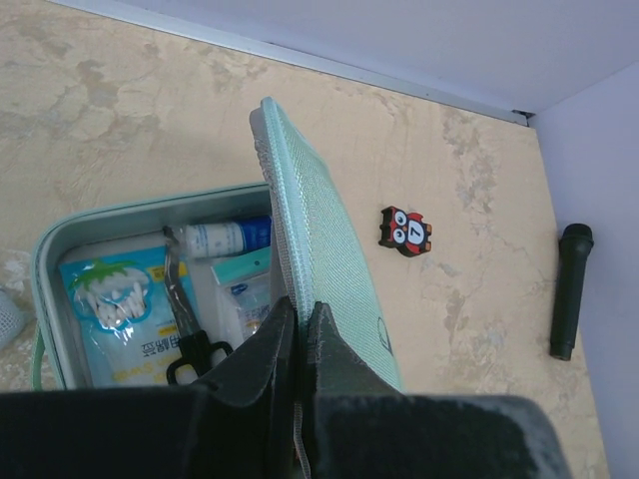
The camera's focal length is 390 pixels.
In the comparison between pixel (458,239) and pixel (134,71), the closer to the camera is pixel (134,71).
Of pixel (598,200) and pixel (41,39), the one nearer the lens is pixel (41,39).
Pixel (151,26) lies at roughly 0.399m from the camera.
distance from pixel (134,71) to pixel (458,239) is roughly 0.445m
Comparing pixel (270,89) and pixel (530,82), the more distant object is pixel (530,82).
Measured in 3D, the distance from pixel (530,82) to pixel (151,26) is 0.580m.
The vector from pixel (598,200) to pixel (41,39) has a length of 0.785m.
